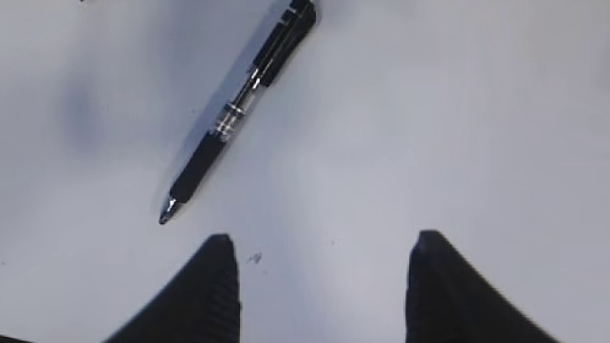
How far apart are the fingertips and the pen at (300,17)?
~200 mm
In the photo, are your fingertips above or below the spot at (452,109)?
below
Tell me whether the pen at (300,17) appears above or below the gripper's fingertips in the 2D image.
above
